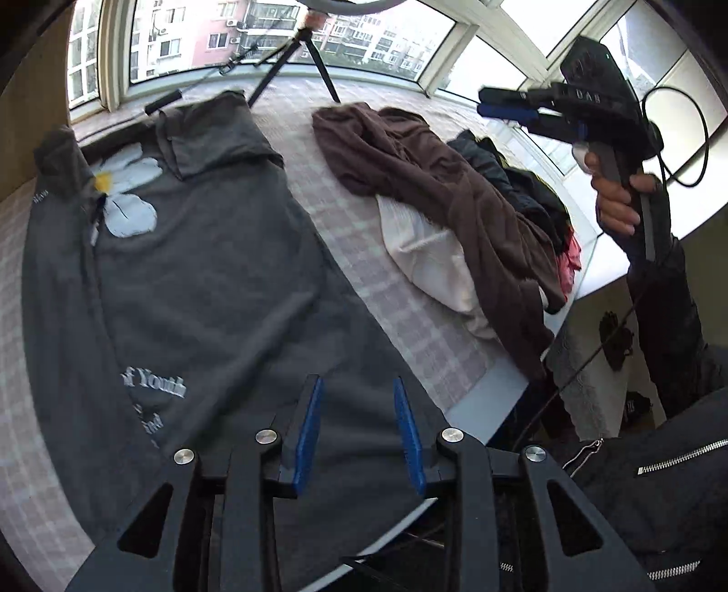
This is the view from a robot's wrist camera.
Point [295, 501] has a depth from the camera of 7.4 inches.
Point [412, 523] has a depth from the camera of 8.6 inches.
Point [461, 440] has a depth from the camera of 2.8 inches.
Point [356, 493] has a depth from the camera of 8.3 inches.
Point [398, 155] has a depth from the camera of 14.2 inches.
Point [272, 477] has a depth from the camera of 2.5 inches.
